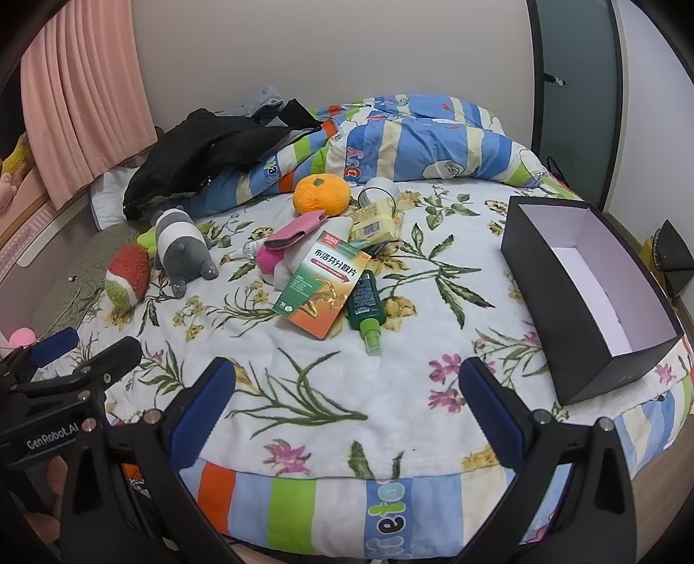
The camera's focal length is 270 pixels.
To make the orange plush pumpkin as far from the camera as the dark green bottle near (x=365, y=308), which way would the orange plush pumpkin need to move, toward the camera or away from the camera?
Toward the camera.
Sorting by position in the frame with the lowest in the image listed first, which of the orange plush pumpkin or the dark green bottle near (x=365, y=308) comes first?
The dark green bottle.
